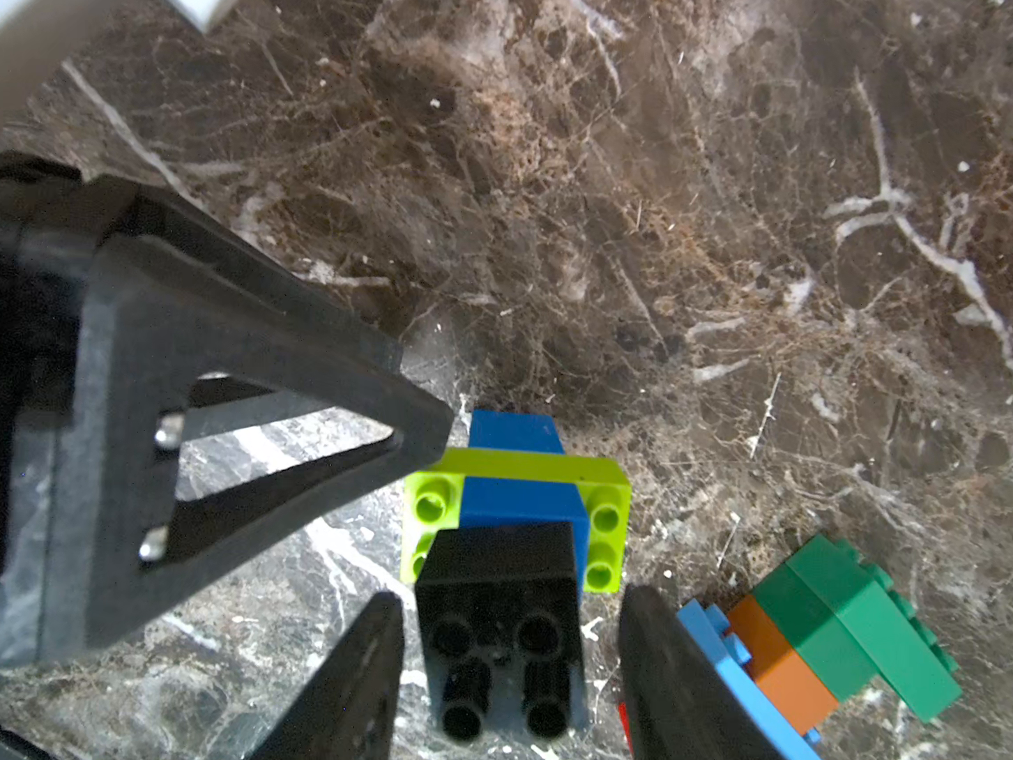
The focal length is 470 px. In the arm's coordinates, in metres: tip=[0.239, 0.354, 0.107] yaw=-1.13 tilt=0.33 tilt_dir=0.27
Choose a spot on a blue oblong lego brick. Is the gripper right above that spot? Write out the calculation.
Blue oblong lego brick: pixel (513, 431)
Going straight down, the gripper lands at: (517, 614)
Gap right in the image ≈ 0.004 m
Gap up in the image ≈ 0.013 m
Image right, in the arm's axes = (cos(yaw), sin(yaw)) = (cos(-1.13), sin(-1.13)) = (0.427, -0.904)
Image up, in the arm's axes = (-sin(yaw), cos(yaw)) = (0.904, 0.427)
Move = gap right × image right + gap up × image up = 0.004 × (0.427, -0.904) + 0.013 × (0.904, 0.427) = (0.013, 0.002) m
Target = tip + move = (0.239, 0.354) + (0.013, 0.002) = (0.252, 0.356) m
Length of the move = √(0.013² + 0.002²) = 0.013 m
Lined up (within 0.02 m)? 0.013 < 0.02, so yes
